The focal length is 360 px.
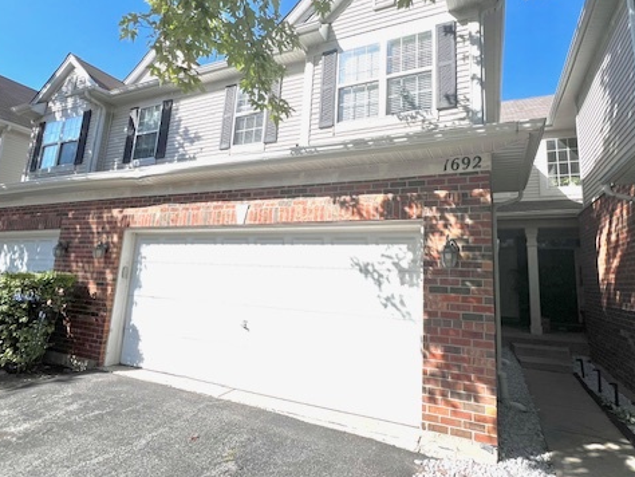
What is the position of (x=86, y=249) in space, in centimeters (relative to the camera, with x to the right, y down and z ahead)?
(-408, 17, 685)

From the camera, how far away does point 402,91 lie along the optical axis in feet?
19.4

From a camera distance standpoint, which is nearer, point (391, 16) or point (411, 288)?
point (411, 288)

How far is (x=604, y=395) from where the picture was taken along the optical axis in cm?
543

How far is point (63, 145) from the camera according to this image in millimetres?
10551

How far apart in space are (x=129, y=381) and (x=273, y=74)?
5052 mm

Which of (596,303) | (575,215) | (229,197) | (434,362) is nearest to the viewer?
(434,362)

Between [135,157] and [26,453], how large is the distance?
7239 mm

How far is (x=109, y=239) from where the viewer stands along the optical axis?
6.60 metres

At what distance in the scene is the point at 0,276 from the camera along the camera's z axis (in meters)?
6.23

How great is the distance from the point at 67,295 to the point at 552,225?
1074 cm

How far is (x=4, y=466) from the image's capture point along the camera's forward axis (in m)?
3.53

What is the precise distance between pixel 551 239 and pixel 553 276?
1047 mm

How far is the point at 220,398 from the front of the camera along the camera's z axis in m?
4.98

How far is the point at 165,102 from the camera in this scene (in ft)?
30.1

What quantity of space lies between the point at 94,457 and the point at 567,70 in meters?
10.7

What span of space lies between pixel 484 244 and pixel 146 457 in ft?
12.8

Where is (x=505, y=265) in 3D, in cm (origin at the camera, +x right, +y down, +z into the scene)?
(577, 80, 1059)

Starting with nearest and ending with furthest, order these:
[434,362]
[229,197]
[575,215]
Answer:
[434,362]
[229,197]
[575,215]

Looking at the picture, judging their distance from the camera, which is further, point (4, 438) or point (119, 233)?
point (119, 233)

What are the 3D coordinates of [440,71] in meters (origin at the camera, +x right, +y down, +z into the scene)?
(2.00, -2.72, 5.57)

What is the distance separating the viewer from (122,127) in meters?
10.00
